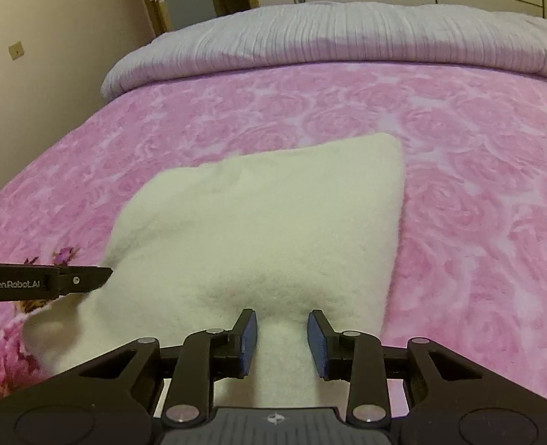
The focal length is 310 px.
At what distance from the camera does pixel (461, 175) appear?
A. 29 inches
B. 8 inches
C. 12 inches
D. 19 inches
C
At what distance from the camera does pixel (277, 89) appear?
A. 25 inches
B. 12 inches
A
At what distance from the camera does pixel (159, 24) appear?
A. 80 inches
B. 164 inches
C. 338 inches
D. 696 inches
A
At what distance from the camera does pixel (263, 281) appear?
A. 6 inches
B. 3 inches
A
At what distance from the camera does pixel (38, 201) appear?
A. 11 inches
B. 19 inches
B
